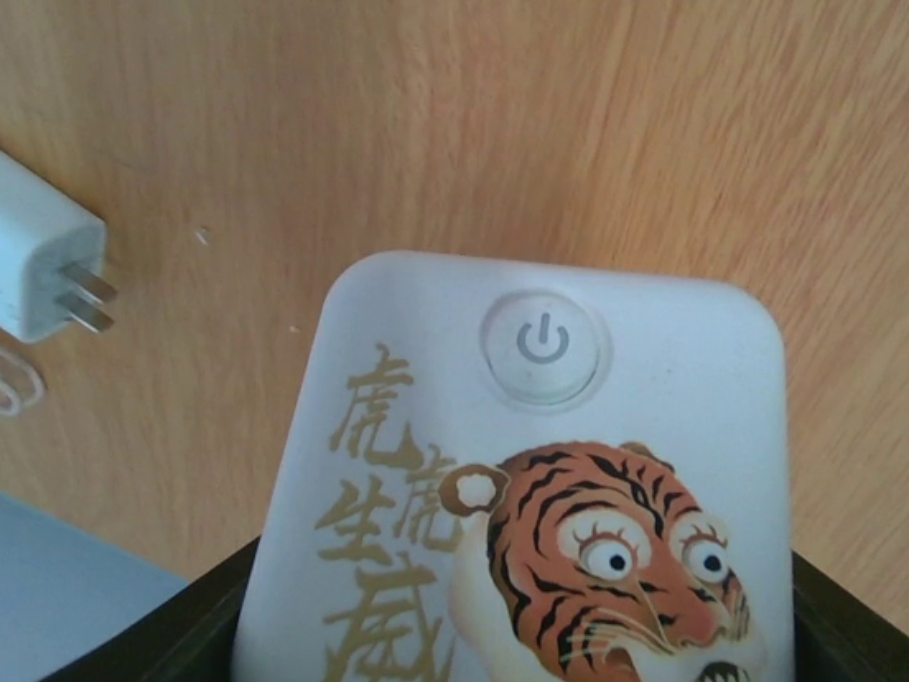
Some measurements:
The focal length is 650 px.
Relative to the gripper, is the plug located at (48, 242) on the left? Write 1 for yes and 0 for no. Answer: 1
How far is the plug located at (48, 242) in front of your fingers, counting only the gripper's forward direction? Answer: Still 0.09 meters.
